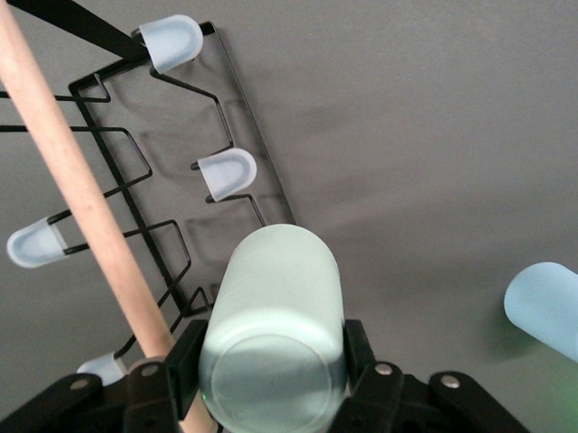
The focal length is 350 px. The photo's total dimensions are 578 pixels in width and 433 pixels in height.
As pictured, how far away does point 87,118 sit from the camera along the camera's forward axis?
0.297m

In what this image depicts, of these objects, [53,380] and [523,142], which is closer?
[523,142]

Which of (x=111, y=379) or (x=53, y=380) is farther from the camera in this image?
(x=53, y=380)

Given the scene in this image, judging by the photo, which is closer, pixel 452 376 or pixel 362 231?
pixel 452 376

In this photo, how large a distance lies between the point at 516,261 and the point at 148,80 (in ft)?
1.258

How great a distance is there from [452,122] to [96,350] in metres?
0.405

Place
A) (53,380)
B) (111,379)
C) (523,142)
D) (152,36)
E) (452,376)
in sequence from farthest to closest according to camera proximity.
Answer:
(53,380), (523,142), (111,379), (152,36), (452,376)

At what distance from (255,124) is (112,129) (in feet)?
0.403

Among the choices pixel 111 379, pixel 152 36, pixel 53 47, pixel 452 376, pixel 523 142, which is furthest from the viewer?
pixel 523 142

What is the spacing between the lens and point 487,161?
12.69 inches

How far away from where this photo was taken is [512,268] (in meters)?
0.346

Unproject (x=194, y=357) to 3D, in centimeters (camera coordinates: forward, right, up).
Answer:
(14.2, -4.0, -5.7)

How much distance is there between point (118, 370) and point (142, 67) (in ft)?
0.784

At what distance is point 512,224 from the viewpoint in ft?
1.104

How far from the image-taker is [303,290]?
141 millimetres

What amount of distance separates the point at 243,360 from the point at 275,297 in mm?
25

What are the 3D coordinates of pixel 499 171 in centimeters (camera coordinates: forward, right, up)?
(32.5, 19.5, 4.3)

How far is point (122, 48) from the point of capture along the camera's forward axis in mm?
227

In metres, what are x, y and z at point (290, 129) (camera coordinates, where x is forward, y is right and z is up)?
(0.309, -0.001, 0.078)

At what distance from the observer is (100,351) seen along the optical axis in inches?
13.59

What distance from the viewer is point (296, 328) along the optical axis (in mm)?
122

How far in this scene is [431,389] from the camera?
0.347 feet

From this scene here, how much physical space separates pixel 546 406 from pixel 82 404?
47.1cm
